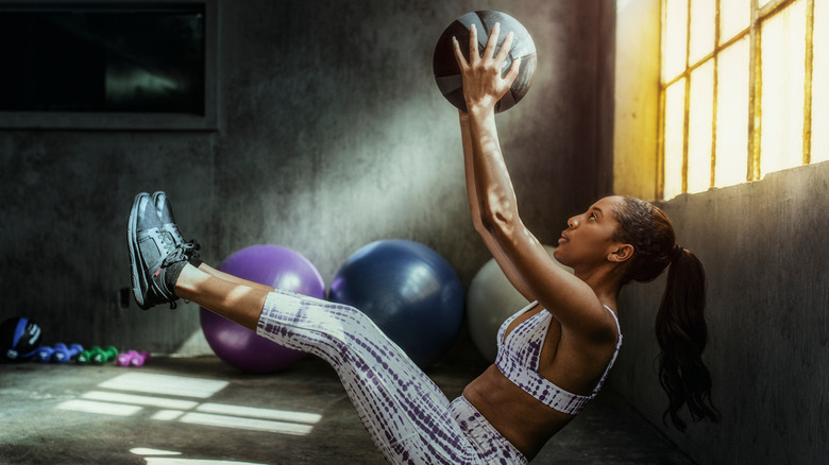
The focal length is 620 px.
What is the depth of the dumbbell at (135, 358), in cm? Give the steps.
Edge pixels: (117, 357), (149, 358)
Physical span ~ 19.7 cm
Span in the image = sqrt((149 - 117)**2 + (358 - 357)**2) = 32 px
Distance = focal length * physical span / span in the image = 620 * 19.7 / 32 = 381.7 cm
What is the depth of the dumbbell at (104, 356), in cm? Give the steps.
Edge pixels: (92, 355), (118, 355)
Physical span ~ 15.6 cm
Span in the image = 118 - 92 = 26 px
Distance = focal length * physical span / span in the image = 620 * 15.6 / 26 = 372.0 cm
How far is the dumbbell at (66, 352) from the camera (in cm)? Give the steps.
Edge pixels: (53, 348), (83, 349)
Physical span ~ 19.0 cm
Span in the image = sqrt((83 - 53)**2 + (349 - 348)**2) = 30 px
Distance = focal length * physical span / span in the image = 620 * 19.0 / 30 = 392.7 cm
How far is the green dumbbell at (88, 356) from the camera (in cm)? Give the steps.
Edge pixels: (77, 356), (104, 356)
Physical span ~ 16.5 cm
Span in the image = 104 - 77 = 27 px
Distance = focal length * physical span / span in the image = 620 * 16.5 / 27 = 378.9 cm
